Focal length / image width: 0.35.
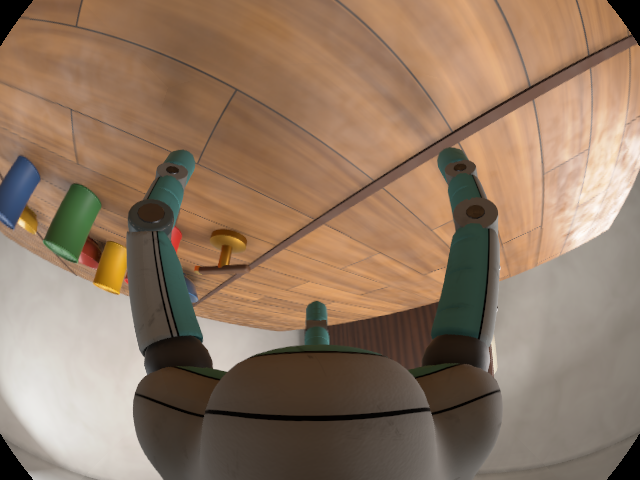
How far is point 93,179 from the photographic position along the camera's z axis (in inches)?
7.05

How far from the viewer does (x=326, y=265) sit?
39.3 cm

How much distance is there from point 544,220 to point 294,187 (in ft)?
1.367

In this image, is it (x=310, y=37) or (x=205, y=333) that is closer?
(x=310, y=37)

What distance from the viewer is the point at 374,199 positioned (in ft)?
0.777

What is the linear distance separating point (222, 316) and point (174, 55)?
3.451 ft

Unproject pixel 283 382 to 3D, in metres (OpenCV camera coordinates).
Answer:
(-0.005, 0.019, 0.025)

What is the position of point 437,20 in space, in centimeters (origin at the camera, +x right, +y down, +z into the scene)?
(7.2, -13.5, 7.7)

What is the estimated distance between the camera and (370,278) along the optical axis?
453mm

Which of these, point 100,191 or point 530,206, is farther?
point 530,206

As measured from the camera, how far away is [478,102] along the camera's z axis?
0.403 ft

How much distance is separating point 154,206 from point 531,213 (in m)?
0.432

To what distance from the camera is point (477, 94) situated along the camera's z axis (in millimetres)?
117

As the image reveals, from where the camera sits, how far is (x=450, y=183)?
107mm

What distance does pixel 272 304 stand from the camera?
66.6 cm

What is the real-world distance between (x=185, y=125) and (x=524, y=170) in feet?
1.137

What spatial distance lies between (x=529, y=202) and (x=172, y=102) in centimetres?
42.6

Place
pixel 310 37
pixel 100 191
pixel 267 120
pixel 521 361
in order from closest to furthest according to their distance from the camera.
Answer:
1. pixel 310 37
2. pixel 267 120
3. pixel 100 191
4. pixel 521 361

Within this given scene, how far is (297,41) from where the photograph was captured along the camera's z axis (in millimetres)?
100

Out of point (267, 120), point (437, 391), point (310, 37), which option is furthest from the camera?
point (267, 120)

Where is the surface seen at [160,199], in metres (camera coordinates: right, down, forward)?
(-0.074, -0.019, 0.085)

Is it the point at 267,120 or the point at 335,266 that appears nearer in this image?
the point at 267,120

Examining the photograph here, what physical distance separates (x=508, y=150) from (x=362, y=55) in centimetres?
17.0
